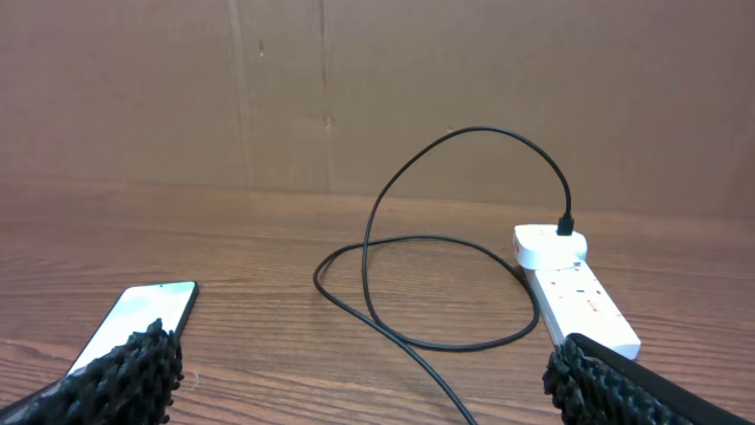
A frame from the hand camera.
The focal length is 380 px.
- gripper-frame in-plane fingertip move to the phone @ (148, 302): 9.0 inches left, 6.7 inches down.
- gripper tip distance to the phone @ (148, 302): 14.5 inches.
